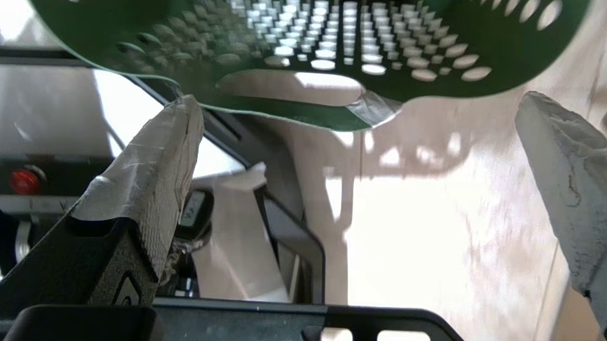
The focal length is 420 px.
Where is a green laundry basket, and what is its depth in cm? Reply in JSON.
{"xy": [177, 16], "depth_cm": 43.8}
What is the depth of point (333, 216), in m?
0.678
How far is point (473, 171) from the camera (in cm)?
62.5
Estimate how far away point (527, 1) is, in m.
0.341
